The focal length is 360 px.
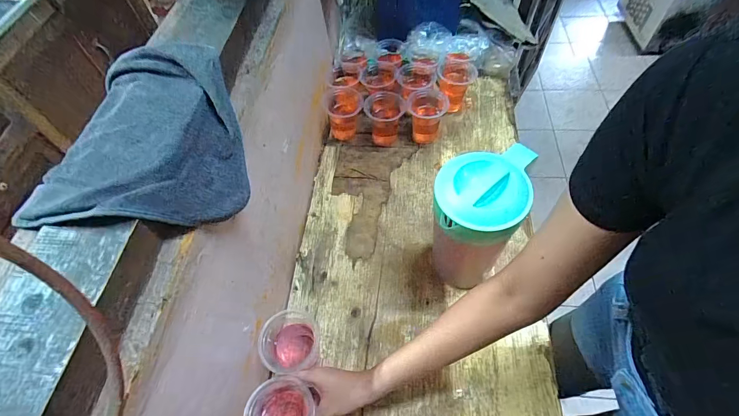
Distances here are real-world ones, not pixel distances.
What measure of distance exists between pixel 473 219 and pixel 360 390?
26.0cm

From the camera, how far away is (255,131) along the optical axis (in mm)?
487

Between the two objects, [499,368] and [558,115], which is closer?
[499,368]

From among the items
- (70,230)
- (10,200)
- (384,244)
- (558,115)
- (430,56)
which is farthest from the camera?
(558,115)

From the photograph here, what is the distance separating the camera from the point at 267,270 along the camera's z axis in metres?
0.558

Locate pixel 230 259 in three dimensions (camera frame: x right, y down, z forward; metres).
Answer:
(-0.169, 0.063, 0.444)

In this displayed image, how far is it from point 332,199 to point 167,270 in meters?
0.447

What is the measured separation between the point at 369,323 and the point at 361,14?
0.847m

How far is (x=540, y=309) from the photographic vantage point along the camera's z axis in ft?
1.335

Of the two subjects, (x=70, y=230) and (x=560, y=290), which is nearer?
(x=70, y=230)

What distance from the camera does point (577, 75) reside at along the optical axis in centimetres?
206.4

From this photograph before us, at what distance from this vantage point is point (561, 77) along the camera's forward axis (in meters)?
2.065

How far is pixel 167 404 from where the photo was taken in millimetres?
338

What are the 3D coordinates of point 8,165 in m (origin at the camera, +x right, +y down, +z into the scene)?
(-1.147, -0.135, 1.156)

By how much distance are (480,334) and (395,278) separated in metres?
0.243

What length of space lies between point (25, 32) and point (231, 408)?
1430mm

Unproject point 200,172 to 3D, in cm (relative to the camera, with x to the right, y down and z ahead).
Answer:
(-17.1, -3.6, 37.0)

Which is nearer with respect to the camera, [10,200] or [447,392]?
[447,392]

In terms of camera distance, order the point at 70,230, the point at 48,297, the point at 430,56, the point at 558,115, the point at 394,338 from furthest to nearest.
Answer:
the point at 558,115, the point at 430,56, the point at 394,338, the point at 70,230, the point at 48,297

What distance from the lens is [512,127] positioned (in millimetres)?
822

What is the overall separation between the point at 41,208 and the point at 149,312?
125 mm

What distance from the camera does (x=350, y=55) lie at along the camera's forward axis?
89.0 centimetres

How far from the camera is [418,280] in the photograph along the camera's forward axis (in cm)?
65.3
